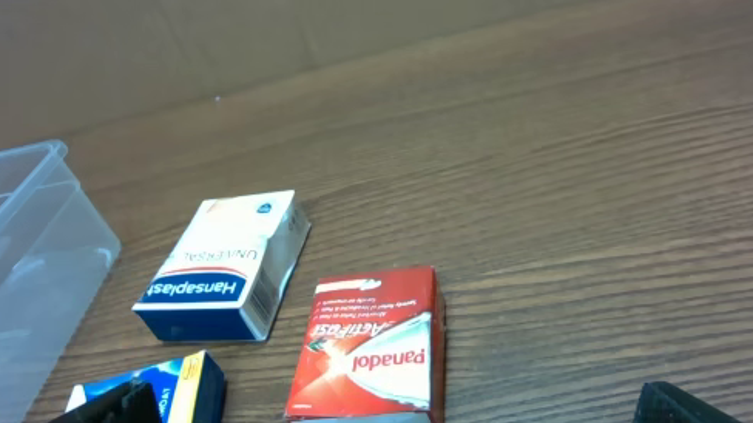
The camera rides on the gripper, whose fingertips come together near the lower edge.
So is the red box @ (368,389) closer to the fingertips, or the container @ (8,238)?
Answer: the red box
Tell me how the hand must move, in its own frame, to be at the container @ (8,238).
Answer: 9.5 inches to the left, 2.6 inches down, 8.1 inches forward
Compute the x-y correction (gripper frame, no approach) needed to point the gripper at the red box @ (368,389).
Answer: 0.4 inches to the left, 3.9 inches down
